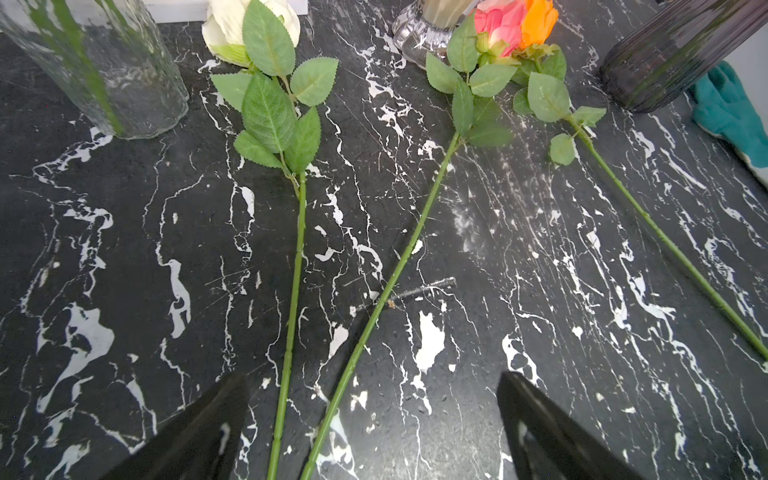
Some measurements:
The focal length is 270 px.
**If the camera image were mistakenly flipped horizontally, would the white rose at pixel column 222, row 27 appear to the right or left of the gripper?**
right

**Always grabbing the leftmost remaining item in view, which of the white rose at pixel column 222, row 27 or the pink rose at pixel column 492, row 24 gets picked second?**
the pink rose

**Coming at the pink rose at pixel column 492, row 24 from the side nearest the gripper: is that from the right or left in the image?**
left

